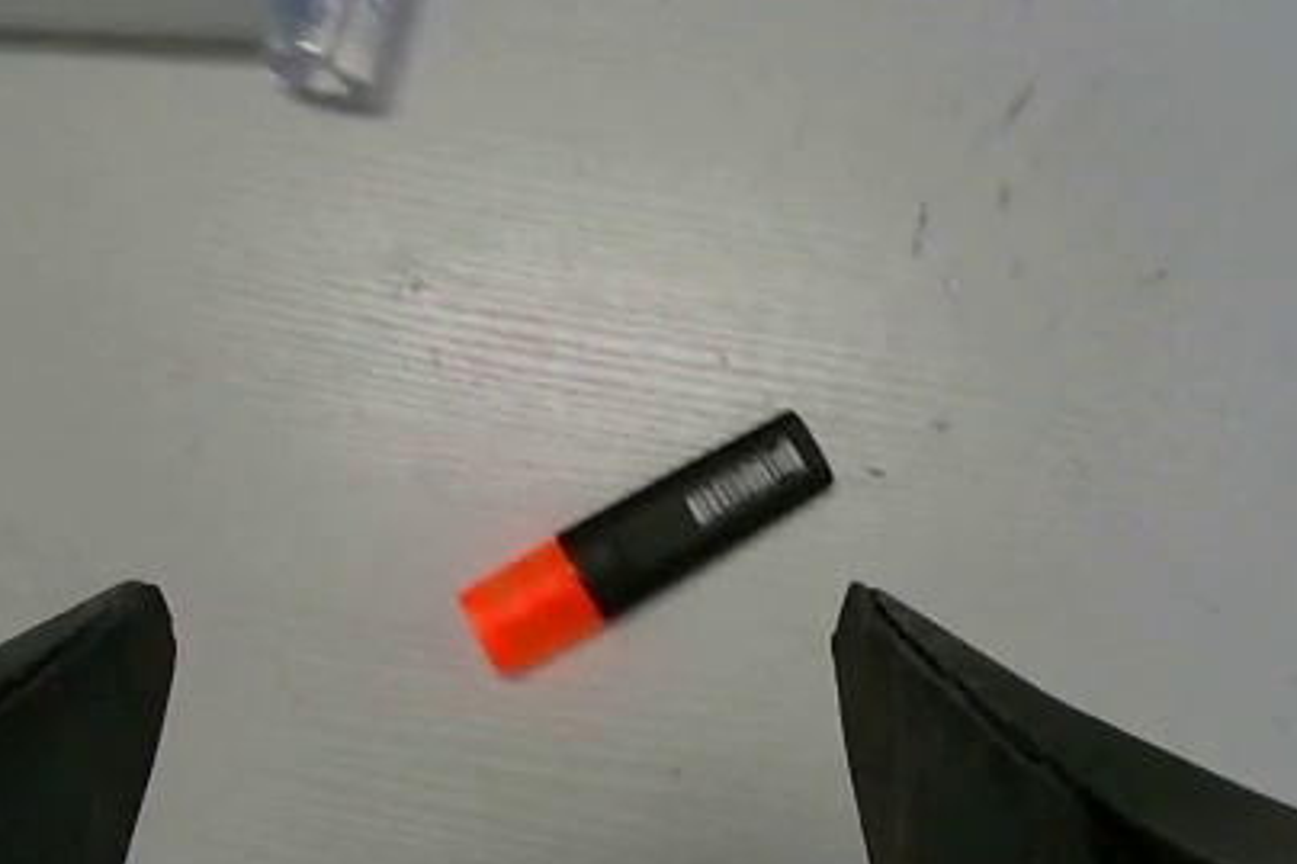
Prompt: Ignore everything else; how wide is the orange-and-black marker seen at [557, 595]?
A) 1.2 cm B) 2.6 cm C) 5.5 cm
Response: B

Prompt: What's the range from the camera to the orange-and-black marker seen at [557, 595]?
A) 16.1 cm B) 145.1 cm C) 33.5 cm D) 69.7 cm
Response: C

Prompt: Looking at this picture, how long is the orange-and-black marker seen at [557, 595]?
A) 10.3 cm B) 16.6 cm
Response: A

